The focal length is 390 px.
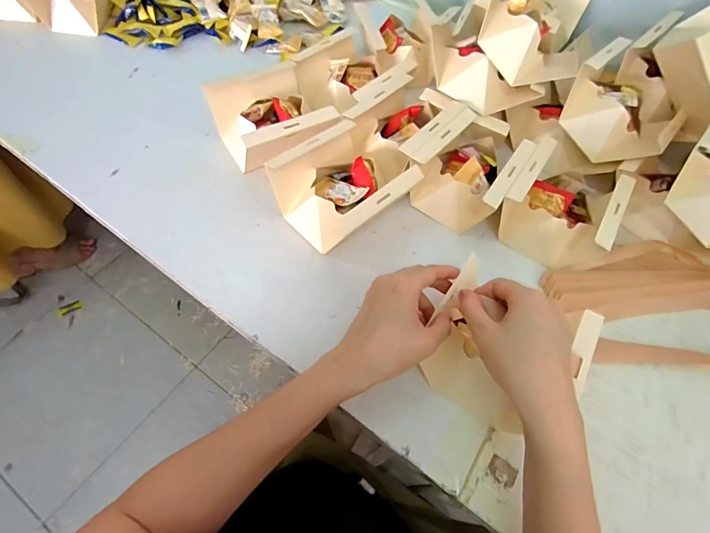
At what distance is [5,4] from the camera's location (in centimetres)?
62.9

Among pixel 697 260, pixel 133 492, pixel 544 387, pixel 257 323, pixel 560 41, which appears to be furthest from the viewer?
pixel 560 41

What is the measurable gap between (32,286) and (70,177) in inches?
34.32

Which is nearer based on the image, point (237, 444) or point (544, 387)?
point (544, 387)

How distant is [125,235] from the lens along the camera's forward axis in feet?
1.510

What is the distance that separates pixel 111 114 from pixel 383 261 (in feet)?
1.423

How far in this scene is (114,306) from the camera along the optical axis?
1.152 m

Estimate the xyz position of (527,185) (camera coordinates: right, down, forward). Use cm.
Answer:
(19.8, -9.3, 45.1)

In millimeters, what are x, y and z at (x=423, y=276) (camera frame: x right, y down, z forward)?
(60, 9, 345)

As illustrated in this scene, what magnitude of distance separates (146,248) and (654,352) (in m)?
0.581

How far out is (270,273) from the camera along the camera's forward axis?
44.6cm

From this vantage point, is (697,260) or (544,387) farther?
(697,260)

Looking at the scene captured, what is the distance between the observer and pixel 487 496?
0.347m

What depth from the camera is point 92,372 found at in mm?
1085

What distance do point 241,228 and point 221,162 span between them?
0.108 meters

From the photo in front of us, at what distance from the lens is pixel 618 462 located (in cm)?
37.1

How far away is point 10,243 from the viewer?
99.6cm

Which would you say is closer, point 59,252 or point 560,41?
point 560,41

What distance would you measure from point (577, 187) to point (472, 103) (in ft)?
0.556

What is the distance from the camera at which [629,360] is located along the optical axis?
16.52 inches

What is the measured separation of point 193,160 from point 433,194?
1.038ft

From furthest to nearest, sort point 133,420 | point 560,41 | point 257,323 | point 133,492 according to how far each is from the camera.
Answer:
point 133,420
point 560,41
point 257,323
point 133,492

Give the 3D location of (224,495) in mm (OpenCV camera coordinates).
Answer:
(-105, 184, 315)
